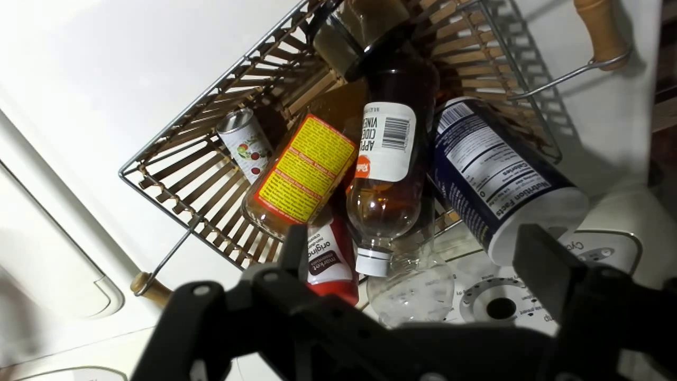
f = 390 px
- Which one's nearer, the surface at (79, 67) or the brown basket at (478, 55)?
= brown basket at (478, 55)
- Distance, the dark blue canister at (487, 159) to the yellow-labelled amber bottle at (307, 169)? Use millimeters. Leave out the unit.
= 152
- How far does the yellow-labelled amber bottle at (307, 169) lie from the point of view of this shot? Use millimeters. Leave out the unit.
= 349
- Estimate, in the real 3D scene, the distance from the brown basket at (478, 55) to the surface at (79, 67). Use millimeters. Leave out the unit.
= 389
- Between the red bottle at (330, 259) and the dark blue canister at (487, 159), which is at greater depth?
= red bottle
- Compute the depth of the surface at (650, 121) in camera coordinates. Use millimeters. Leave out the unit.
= 457
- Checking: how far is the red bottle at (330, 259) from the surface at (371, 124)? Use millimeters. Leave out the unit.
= 152
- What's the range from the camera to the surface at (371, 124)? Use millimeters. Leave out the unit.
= 312
